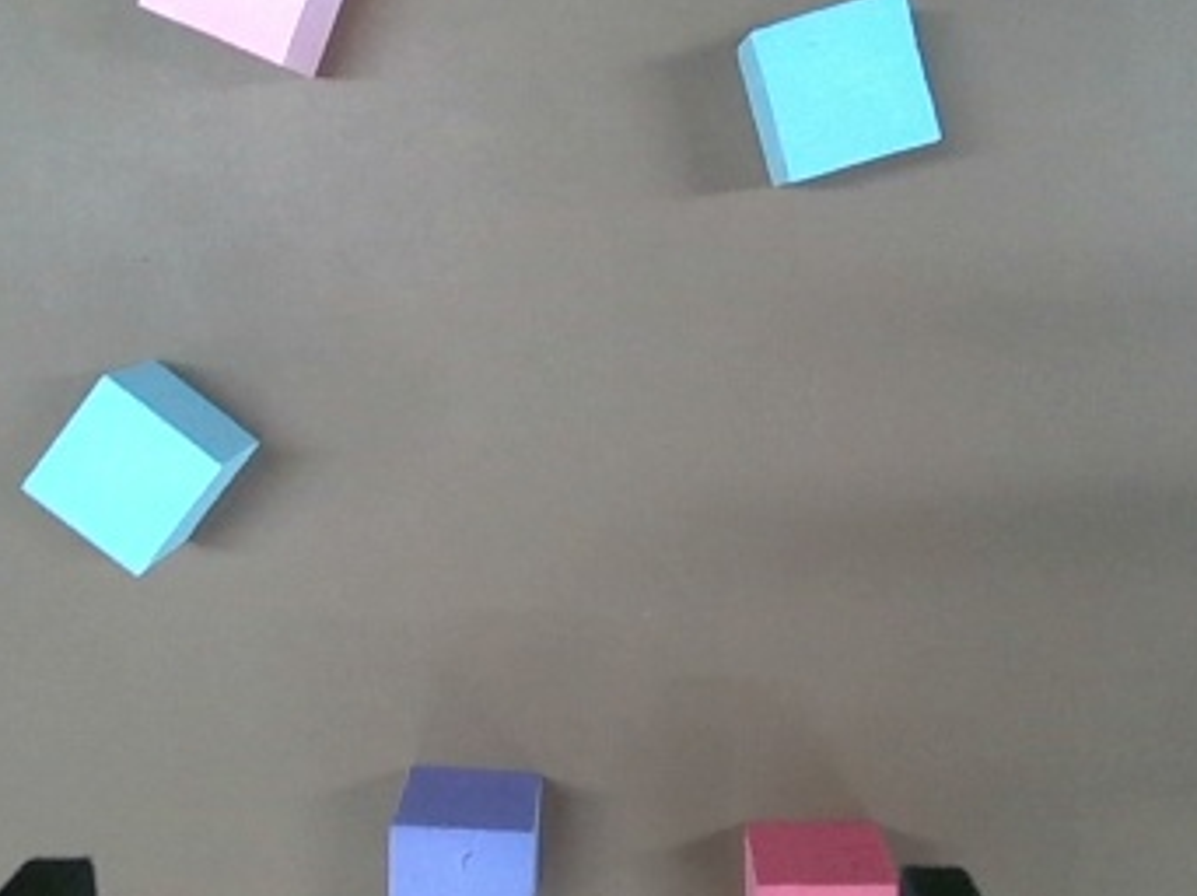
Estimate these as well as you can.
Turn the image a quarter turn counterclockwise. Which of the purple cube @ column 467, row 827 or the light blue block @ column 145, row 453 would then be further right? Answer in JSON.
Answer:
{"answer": "the purple cube"}
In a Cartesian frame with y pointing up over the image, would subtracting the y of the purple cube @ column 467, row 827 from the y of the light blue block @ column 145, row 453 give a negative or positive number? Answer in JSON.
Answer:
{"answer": "positive"}
